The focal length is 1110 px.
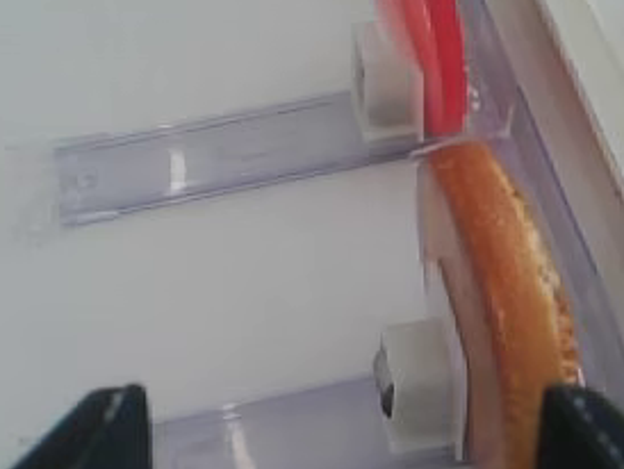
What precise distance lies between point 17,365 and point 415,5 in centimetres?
16.9

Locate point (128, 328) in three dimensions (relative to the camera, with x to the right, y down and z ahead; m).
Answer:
(-0.059, 0.030, 0.362)

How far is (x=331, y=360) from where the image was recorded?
35.1 cm

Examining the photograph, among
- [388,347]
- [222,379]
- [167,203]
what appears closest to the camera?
[388,347]

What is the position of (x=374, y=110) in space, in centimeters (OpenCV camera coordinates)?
(2.1, -4.2, 37.8)

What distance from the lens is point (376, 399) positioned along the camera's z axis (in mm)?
341

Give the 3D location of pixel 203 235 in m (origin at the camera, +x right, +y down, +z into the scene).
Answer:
(-0.037, 0.000, 0.380)

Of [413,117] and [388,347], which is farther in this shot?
[413,117]

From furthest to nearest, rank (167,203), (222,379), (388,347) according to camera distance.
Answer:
1. (167,203)
2. (222,379)
3. (388,347)

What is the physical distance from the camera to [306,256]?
0.372 metres

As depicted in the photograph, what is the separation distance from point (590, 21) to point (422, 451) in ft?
0.612

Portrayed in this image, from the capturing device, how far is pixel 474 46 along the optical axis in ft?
1.369

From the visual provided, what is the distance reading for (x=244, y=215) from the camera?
38.3 centimetres

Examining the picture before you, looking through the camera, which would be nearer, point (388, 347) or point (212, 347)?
point (388, 347)

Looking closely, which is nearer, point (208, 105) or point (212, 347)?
point (212, 347)

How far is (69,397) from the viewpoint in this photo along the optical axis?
35.0cm

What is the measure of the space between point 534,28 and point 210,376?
183 mm

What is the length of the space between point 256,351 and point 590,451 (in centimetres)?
25.8

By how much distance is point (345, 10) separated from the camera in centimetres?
43.4

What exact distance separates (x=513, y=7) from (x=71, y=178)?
17.9 cm

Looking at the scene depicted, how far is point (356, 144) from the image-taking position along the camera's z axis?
0.396 meters

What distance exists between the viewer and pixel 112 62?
42.8cm

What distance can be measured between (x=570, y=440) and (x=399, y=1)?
27.6 cm
